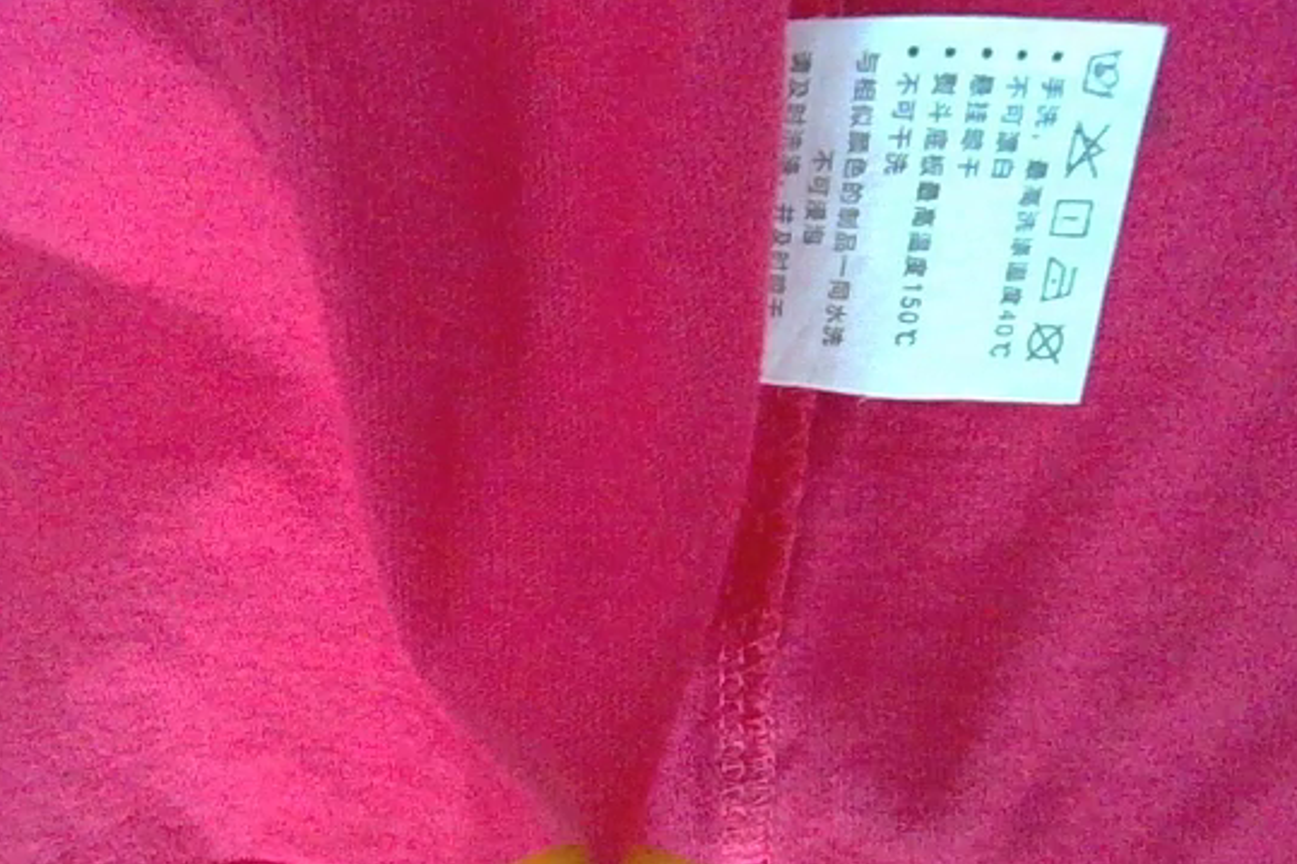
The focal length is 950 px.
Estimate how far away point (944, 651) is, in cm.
10.0
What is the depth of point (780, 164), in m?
0.082
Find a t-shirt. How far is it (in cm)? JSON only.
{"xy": [311, 393], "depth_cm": 10.6}
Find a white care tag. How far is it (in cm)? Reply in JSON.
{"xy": [961, 212], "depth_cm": 8.2}
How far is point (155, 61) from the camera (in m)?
0.092
